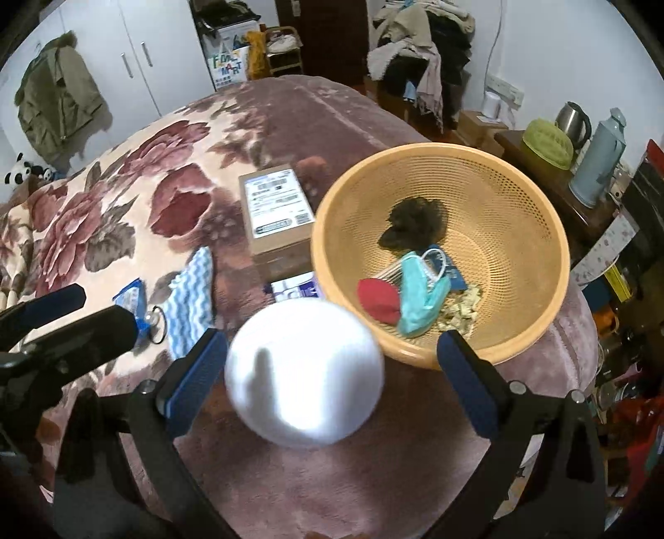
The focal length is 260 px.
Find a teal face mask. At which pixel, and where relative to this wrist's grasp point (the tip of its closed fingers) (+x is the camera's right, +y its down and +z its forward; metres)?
(419,297), offset (0.080, -0.008, 0.085)

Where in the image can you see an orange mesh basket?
(539, 231)

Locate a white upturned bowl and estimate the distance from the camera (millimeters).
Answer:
(305, 373), 135 millimeters

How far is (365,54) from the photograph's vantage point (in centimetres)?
179.1

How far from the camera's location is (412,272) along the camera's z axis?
244 mm

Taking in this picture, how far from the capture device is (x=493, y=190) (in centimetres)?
27.5

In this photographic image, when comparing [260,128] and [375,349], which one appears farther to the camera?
[260,128]

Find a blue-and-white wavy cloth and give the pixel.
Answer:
[189, 299]

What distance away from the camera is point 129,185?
54.6cm

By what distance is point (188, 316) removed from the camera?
282 mm

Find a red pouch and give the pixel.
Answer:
(377,299)

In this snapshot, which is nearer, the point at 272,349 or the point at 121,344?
the point at 121,344

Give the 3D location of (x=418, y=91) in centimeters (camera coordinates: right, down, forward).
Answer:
(51.0, -97.8, 113.0)

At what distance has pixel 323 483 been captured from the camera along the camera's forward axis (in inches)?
7.32

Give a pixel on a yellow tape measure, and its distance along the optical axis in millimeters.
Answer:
[461,304], 245 millimeters

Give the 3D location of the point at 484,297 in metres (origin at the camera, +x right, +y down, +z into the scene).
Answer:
(0.195, 0.041, 0.275)

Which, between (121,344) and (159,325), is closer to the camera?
(121,344)

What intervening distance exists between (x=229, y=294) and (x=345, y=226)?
179mm

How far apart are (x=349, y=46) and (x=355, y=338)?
2.52m

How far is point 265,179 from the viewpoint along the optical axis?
36.1cm

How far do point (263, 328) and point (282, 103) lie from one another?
696mm

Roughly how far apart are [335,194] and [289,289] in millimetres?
125

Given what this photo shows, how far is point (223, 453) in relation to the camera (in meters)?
0.21
